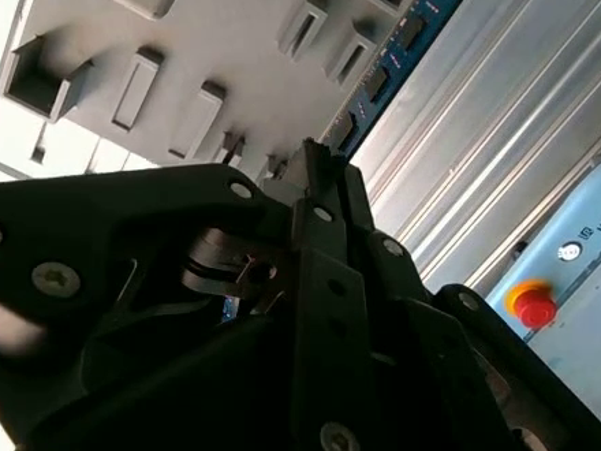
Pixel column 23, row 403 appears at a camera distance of 2.7 inches.
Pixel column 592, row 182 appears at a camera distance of 14.9 inches.
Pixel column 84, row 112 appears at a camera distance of 14.9 inches.
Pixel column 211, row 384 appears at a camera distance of 2.9 inches.
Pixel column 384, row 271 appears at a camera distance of 4.8 inches.
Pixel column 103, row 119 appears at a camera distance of 15.0 inches.
